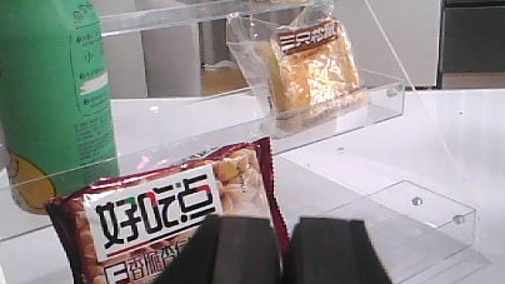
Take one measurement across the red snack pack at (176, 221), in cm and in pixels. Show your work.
Actual size ~ 13.6 cm
Endpoints: (70, 264), (272, 184)
Size in pixels = sqrt((272 - 70)**2 + (264 - 184)**2) = 217 px
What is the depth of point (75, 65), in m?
0.35
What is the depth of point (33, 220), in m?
0.36
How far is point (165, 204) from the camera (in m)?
0.36
